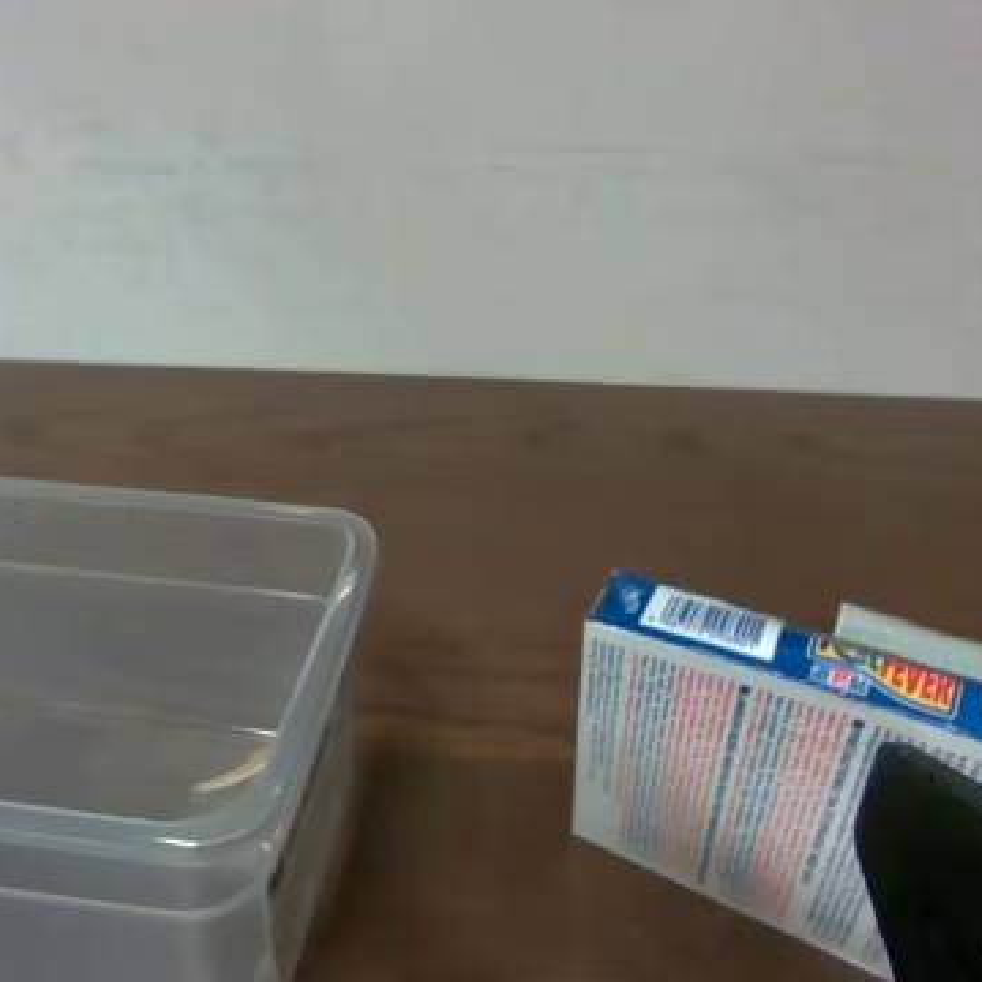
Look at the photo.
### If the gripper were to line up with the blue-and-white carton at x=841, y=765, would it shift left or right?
Right.

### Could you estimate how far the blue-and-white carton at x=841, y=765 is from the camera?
About 8.6 inches.

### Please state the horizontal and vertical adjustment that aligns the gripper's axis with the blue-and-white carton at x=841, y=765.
4.1 inches to the right, 3.2 inches down.

